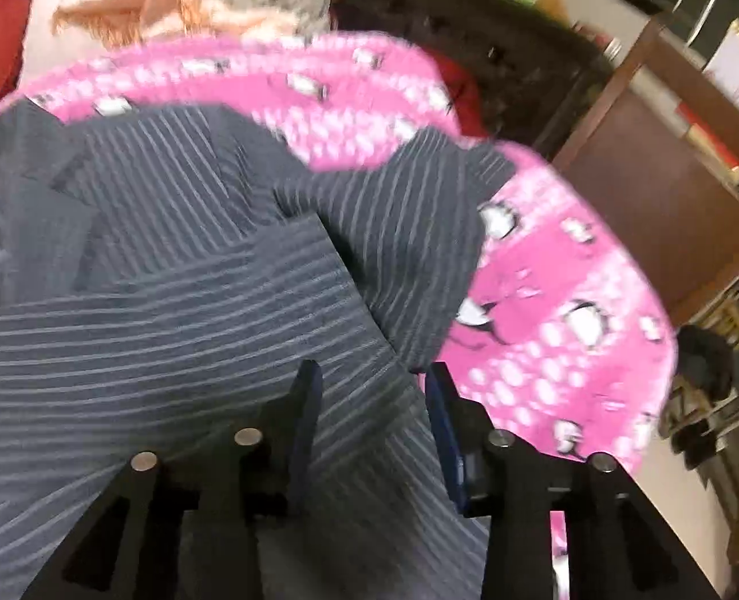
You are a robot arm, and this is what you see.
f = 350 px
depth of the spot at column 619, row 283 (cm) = 31.7
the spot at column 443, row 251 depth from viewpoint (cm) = 17.6
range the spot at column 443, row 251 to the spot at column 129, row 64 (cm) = 37.0
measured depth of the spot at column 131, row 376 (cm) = 12.7
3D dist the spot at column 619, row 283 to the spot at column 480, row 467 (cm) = 35.4
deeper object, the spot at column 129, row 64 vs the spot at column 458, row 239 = spot at column 129, row 64
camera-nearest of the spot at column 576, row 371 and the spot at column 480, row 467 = spot at column 480, row 467
